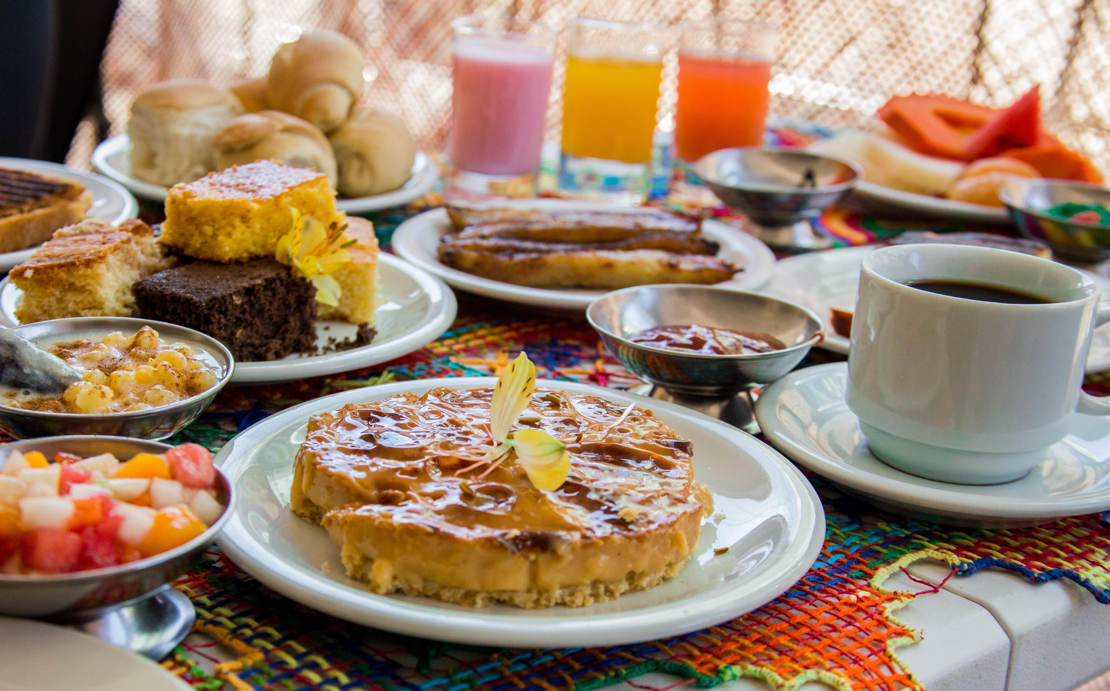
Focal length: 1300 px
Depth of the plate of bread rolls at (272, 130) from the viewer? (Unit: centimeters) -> Its depth is about 67.2 cm.
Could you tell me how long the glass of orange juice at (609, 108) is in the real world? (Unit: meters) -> 0.108 m.
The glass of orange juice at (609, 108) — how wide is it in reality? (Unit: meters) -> The glass of orange juice at (609, 108): about 0.058 m.
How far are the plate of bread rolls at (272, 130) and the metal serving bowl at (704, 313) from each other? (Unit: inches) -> approx 10.5 in
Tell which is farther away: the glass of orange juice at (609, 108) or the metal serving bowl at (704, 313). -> The glass of orange juice is the more distant one.
